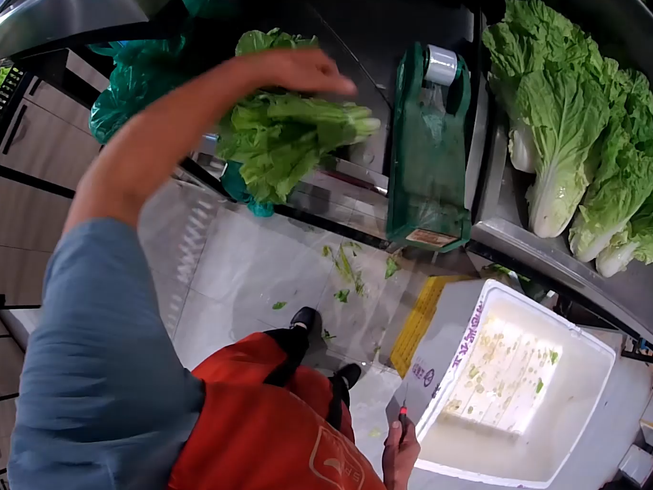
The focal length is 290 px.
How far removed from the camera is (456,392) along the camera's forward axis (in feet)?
2.559

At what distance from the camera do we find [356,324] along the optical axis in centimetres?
122.4

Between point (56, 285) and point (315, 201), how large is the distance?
1.184 m

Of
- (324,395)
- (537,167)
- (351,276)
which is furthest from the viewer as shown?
(351,276)

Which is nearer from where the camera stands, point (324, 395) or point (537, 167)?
point (537, 167)

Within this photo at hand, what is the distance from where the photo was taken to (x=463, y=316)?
0.584 metres

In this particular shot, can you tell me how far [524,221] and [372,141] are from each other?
1.040 feet

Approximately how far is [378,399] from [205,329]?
0.835 m

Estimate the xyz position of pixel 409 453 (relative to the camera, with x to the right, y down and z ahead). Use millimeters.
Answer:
(157, 352, 397)

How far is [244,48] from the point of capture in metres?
0.387

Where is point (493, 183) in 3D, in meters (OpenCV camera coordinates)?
(0.290, -0.106, 0.436)

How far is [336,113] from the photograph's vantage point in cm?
39.1

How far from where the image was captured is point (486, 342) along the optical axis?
31.12 inches

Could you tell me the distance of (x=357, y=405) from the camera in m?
1.136

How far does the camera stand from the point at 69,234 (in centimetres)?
16.3

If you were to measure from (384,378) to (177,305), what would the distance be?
0.991 meters

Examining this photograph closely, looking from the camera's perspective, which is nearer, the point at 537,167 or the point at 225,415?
the point at 225,415

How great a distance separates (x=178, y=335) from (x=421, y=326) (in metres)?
1.040

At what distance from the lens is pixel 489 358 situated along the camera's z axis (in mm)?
783

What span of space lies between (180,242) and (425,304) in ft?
3.731

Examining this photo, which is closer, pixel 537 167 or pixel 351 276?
pixel 537 167

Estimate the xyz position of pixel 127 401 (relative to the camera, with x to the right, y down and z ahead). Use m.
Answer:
(-0.109, 0.088, 0.118)

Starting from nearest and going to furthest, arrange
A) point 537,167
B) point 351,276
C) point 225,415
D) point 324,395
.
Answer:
point 225,415 < point 537,167 < point 324,395 < point 351,276
